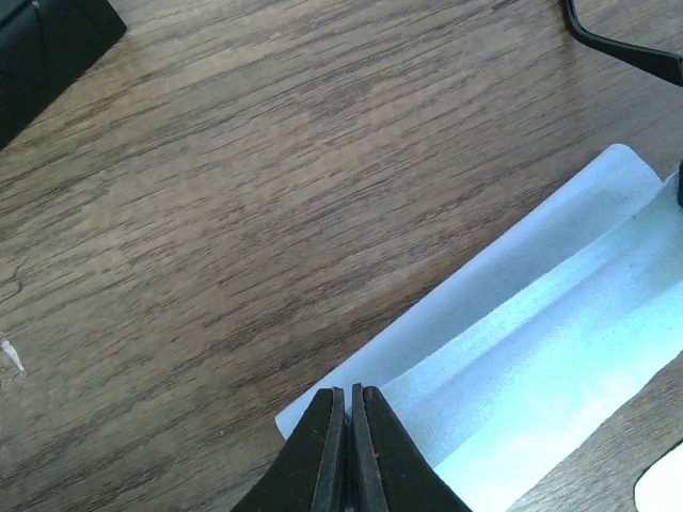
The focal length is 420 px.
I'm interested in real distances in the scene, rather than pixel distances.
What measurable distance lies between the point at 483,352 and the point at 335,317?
0.151 feet

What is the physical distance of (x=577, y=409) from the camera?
12.6 centimetres

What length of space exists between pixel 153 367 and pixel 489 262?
10.8 cm

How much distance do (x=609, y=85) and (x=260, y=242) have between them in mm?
127

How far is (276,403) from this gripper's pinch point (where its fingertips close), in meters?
0.038

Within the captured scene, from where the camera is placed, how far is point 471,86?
0.452 ft

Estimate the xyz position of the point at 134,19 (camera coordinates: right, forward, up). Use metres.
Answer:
(-0.070, 0.136, 0.079)

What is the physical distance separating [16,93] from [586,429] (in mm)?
196

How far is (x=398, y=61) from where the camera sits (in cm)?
13.8

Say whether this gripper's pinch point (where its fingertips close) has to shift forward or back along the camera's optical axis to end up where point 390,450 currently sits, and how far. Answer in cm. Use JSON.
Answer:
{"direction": "back", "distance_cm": 3.2}

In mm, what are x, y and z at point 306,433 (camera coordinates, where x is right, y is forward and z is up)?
(-6, 69, -29)

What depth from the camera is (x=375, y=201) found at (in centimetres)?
13.3

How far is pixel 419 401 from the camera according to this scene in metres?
0.124

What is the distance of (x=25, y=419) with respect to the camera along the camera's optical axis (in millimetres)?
122

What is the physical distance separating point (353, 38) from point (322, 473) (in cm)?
13.1

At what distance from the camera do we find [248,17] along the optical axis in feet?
0.452

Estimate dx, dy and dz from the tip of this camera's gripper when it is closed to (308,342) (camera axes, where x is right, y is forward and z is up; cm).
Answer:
(-1.2, 3.2, 0.9)

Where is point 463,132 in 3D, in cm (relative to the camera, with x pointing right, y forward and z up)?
(3.8, 13.6, 4.1)

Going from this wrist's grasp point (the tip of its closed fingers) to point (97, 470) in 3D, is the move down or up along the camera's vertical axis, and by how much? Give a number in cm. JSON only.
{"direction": "down", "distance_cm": 2.7}

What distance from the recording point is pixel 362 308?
129 mm

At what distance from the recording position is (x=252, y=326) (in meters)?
0.127
